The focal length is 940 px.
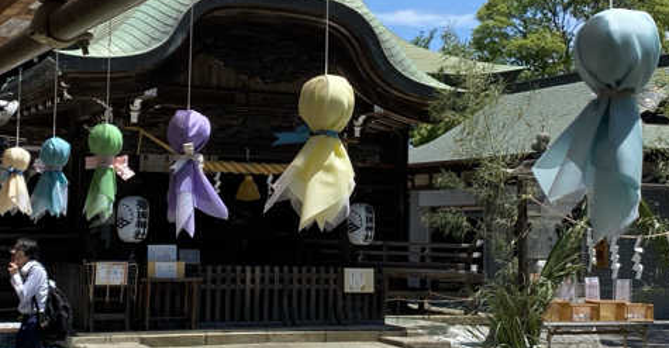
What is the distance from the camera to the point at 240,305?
15.7 metres

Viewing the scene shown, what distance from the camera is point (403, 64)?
53.1 feet

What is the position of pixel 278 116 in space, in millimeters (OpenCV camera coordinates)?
(-1014, -1039, 16943)

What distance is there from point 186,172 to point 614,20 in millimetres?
4687

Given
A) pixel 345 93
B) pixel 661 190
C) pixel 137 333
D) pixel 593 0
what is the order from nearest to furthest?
pixel 345 93 < pixel 137 333 < pixel 661 190 < pixel 593 0

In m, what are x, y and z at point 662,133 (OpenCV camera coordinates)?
(6.67, -0.83, 19.21)

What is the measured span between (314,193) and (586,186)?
5.08 ft

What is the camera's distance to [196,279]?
14924mm

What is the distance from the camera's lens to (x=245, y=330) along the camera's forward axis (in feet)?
49.2

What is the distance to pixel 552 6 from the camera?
3527 cm

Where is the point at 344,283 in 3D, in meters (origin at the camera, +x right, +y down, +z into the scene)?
(0.17, 1.89, 16.26)

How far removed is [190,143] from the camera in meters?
8.11

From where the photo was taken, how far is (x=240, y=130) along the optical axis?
17016mm

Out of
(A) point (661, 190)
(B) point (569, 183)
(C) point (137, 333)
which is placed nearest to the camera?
(B) point (569, 183)

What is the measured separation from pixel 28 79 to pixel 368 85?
5472 millimetres

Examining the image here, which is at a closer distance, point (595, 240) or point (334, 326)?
point (595, 240)

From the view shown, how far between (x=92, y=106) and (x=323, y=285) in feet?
16.1

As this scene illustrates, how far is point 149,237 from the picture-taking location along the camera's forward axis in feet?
56.6

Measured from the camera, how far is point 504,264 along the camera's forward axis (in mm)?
8656

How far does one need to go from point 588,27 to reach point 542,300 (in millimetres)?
5059

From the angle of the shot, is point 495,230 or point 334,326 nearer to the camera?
point 495,230

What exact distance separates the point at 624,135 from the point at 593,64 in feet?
0.98

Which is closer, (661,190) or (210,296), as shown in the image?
(210,296)
